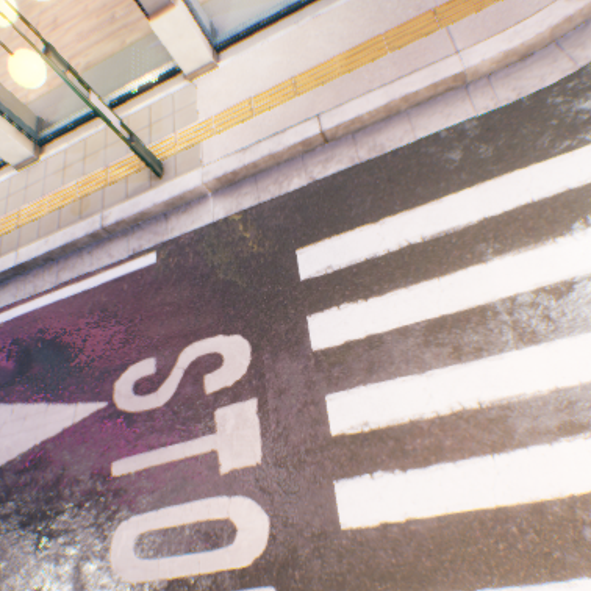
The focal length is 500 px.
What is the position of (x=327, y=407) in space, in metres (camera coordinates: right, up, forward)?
(0.25, -0.93, 4.07)

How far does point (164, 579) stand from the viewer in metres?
3.94

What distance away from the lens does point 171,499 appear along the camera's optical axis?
4237 mm

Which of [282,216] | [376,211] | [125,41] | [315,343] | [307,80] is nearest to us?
[315,343]

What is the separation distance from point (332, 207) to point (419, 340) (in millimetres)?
1636

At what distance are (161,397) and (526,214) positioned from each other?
3.58 m

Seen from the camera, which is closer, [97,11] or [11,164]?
[11,164]

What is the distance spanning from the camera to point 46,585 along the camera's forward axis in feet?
14.2

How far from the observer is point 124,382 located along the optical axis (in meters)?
5.00

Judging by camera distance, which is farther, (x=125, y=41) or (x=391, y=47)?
(x=125, y=41)

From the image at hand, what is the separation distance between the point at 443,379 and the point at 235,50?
4.71 meters

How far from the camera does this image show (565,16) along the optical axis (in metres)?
4.57

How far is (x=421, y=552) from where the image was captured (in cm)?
337

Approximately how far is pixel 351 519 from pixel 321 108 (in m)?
3.90

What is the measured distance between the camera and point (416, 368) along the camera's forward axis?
3.94 metres

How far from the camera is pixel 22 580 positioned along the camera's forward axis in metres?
4.45

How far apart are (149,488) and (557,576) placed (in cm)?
322

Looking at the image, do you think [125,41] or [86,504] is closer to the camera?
[86,504]

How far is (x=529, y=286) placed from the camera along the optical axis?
3.89 meters

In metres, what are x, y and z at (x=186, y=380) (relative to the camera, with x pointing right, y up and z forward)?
(-1.05, -0.83, 4.71)

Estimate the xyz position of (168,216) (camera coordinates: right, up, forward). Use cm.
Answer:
(-148, 89, 576)

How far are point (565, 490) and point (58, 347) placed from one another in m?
5.09

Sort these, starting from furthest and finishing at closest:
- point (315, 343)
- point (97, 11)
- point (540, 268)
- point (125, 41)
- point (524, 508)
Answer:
point (97, 11)
point (125, 41)
point (315, 343)
point (540, 268)
point (524, 508)
